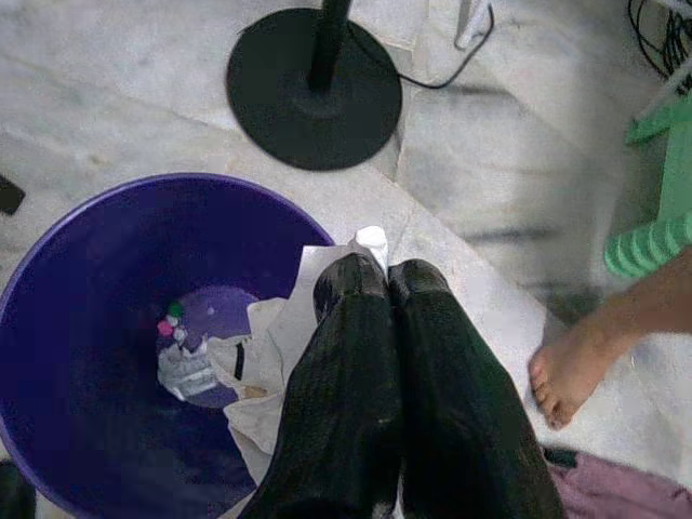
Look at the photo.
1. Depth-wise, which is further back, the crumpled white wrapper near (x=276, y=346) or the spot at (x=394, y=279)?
The crumpled white wrapper near (x=276, y=346) is further away.
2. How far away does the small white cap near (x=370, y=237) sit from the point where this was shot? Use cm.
10.3cm, roughly.
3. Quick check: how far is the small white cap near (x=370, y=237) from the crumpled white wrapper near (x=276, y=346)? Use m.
It comes to 0.037m.
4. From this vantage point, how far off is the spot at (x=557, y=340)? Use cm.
The depth is 72.5cm.
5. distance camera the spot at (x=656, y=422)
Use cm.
Looks like 73.5cm.
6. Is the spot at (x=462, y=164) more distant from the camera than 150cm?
No.
